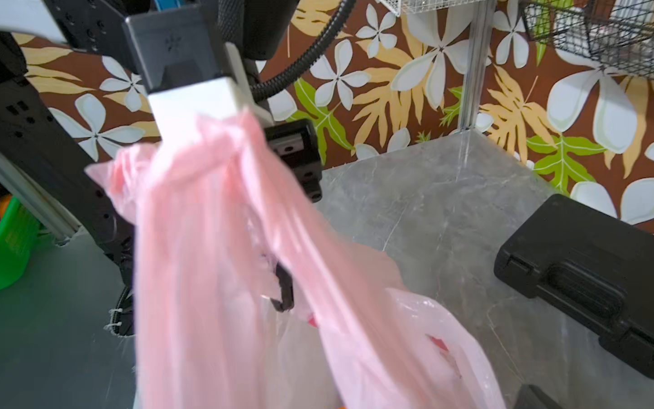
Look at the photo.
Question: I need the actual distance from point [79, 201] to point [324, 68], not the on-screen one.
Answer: Just about 50.7 centimetres.

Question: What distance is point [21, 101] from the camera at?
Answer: I'd estimate 37.9 centimetres.

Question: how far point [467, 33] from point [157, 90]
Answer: That's roughly 82.9 centimetres.

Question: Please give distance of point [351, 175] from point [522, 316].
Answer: Roughly 46.7 centimetres.

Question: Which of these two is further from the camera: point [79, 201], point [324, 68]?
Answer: Point [324, 68] is more distant.

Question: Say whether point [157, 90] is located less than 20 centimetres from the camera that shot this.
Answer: Yes

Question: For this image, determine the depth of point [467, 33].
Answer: Roughly 74.6 centimetres from the viewpoint.

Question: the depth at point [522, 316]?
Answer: 41.3 centimetres or so.

